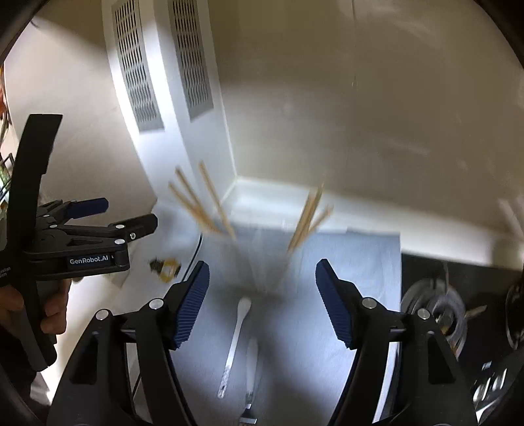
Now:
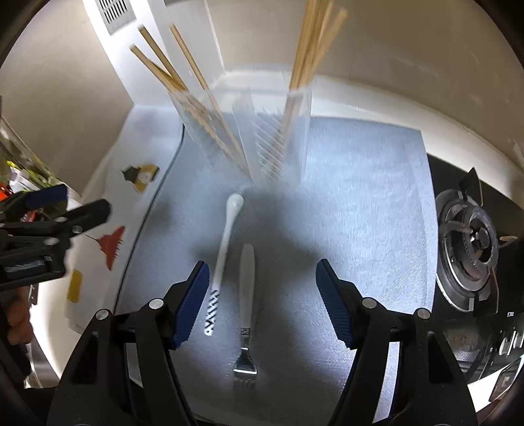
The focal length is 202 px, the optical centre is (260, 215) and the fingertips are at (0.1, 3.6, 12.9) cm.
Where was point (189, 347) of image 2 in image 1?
[204, 403]
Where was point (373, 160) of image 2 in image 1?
[353, 270]
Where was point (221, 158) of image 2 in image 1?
[234, 270]
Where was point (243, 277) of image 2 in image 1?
[248, 360]
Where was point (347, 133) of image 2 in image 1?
[335, 246]
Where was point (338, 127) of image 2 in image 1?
[327, 241]
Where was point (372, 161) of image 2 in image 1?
[352, 271]
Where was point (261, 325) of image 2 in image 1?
[261, 392]
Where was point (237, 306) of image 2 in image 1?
[244, 379]
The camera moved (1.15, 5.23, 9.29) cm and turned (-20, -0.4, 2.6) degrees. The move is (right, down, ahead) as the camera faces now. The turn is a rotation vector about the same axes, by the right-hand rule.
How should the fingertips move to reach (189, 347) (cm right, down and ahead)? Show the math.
In image 1: (204, 403)
Lens distortion: too large to triangulate
Depth ≈ 18.5 cm
Right of the camera ≈ -8.1 cm
Down from the camera ≈ 15.1 cm
Offset = (right, down, depth) − fingertips = (-8.1, 15.1, 18.5) − (0.1, 3.6, 12.9) = (-8.2, 11.5, 5.6) cm
If I closed now, would that point be between the fingertips? no
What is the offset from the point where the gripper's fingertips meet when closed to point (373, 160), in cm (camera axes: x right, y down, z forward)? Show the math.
In image 1: (353, 270)
Lens distortion: too large to triangulate
Depth ≈ 24.7 cm
Right of the camera ≈ 16.1 cm
Down from the camera ≈ -7.9 cm
Offset = (right, down, depth) − fingertips = (16.1, -7.9, 24.7) − (0.1, 3.6, 12.9) = (16.0, -11.5, 11.8) cm
If I closed now, would that point be between the fingertips? no
